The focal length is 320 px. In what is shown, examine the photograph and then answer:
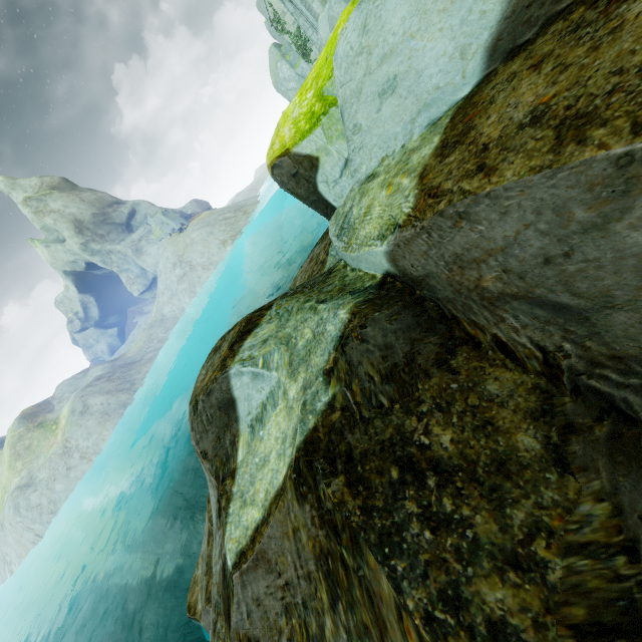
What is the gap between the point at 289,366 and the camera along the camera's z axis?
2.42 meters

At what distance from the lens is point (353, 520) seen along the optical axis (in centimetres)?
150

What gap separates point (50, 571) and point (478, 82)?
39865 mm

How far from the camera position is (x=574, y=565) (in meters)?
1.01

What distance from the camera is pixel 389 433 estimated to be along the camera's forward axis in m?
1.61

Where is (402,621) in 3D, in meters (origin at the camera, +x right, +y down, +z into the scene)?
(0.31, 1.13, 1.20)

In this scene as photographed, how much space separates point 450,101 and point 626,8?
0.98m

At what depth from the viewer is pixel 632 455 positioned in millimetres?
1107

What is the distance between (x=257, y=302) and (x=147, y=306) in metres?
46.7

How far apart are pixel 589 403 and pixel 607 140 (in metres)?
0.92

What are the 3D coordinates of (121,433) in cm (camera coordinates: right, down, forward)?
(-1747, 990, 2816)

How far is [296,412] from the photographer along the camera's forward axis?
81.0 inches

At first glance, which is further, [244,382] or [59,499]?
[59,499]

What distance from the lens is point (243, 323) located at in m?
3.12

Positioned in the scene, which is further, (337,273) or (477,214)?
(337,273)

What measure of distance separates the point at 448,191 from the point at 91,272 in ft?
241

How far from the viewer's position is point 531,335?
140 centimetres

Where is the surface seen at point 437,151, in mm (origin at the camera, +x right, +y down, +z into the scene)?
(680, -984, 1868)

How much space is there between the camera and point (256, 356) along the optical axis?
2.68 m

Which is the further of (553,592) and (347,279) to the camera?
(347,279)

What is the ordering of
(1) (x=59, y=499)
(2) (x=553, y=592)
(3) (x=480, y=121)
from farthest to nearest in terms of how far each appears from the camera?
(1) (x=59, y=499), (3) (x=480, y=121), (2) (x=553, y=592)

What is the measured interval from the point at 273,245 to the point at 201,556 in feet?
120

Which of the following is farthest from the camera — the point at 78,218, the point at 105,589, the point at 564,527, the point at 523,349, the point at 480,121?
the point at 78,218
